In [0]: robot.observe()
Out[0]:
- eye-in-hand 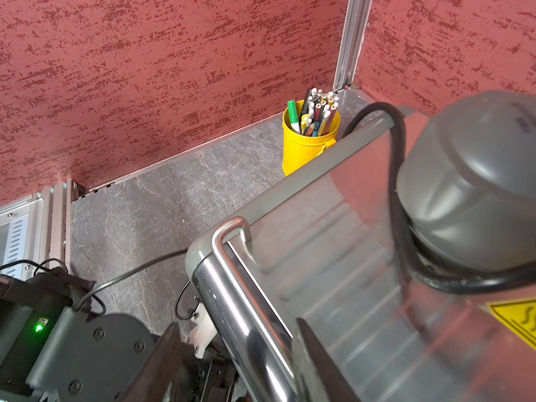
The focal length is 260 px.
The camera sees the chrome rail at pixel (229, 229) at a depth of 14.2 cm.
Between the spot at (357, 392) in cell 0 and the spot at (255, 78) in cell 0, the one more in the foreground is the spot at (357, 392) in cell 0.
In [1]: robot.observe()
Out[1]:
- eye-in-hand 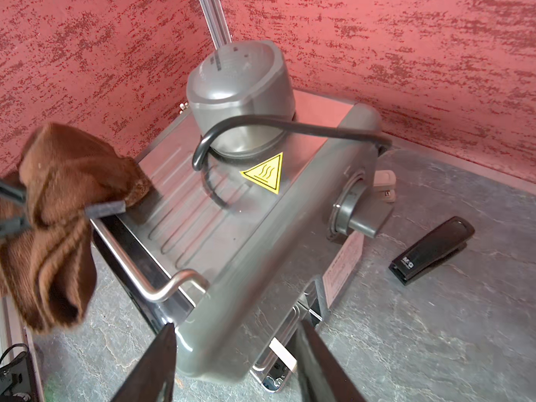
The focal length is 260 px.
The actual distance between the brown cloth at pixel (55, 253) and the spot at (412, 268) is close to 38.6 cm.
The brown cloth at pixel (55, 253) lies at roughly 14.6 cm from the camera.
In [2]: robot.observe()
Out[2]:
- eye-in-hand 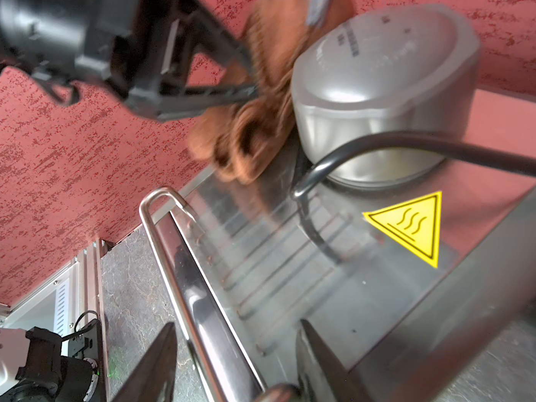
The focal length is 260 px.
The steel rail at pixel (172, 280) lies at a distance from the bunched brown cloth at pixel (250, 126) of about 9.8 cm.
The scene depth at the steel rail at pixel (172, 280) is 12.3 cm.
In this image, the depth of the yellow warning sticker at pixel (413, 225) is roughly 11.9 cm.
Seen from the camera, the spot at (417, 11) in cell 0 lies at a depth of 50.1 cm.
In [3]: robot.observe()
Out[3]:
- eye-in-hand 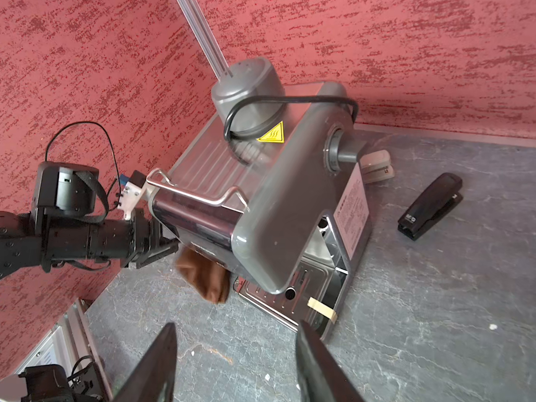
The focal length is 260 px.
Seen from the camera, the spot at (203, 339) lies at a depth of 45.6 cm.
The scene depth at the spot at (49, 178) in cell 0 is 51.0 cm.
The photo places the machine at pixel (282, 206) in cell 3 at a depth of 23.2 cm.
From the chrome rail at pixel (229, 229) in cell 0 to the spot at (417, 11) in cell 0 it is 57.1 cm.
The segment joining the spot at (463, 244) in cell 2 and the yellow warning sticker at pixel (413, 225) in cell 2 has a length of 1.7 cm.
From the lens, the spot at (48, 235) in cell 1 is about 14.6 cm away.
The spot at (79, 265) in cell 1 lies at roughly 15.3 cm from the camera.
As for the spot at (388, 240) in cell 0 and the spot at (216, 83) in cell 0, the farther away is the spot at (216, 83) in cell 0.
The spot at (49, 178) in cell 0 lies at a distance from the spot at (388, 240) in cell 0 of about 66.5 cm.
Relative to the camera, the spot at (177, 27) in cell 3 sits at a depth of 65.3 cm.
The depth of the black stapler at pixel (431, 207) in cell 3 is 41.8 cm.
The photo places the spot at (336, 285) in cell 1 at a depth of 31.1 cm.
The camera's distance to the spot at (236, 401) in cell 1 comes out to 34.3 cm.
